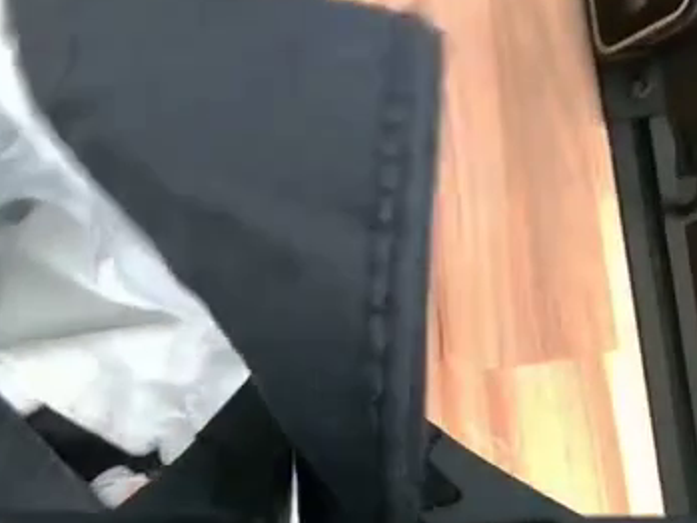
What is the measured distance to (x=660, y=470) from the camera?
0.243 m

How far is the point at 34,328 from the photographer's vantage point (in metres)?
0.177

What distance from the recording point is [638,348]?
0.801 ft

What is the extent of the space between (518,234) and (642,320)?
0.174 ft

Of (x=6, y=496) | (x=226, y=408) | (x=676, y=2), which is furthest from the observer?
(x=676, y=2)

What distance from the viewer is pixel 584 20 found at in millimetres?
239

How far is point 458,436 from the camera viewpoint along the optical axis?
0.777 ft

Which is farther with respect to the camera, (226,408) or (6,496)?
(6,496)

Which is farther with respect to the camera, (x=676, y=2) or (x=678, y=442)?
(x=678, y=442)

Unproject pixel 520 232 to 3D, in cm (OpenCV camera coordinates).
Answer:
(5.9, -1.0, 23.9)

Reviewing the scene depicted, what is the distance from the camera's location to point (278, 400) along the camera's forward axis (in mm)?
82

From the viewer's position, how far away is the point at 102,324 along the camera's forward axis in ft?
0.587

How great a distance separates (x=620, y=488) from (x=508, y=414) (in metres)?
0.047

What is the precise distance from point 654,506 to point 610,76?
0.149 meters

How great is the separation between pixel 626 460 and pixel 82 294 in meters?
0.194

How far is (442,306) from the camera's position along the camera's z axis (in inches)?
9.31

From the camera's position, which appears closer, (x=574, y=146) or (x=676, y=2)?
(x=676, y=2)

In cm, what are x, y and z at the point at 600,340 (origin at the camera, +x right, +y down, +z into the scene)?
(8.7, 2.8, 24.2)

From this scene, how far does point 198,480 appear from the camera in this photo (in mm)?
62

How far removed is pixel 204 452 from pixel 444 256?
0.176m

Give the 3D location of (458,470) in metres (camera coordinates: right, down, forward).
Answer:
(0.011, 0.021, 0.068)

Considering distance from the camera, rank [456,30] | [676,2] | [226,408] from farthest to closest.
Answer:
1. [456,30]
2. [676,2]
3. [226,408]
